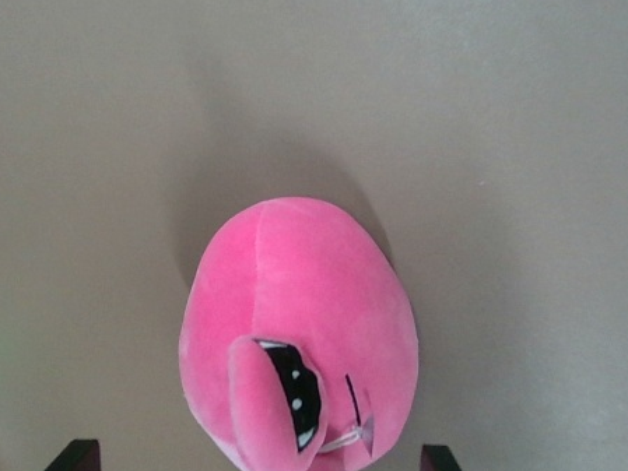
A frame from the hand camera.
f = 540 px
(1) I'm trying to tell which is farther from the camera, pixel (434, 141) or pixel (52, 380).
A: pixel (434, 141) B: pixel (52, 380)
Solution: B
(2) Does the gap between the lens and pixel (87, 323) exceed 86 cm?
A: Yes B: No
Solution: B
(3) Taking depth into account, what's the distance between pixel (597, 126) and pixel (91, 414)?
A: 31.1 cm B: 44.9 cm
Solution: B
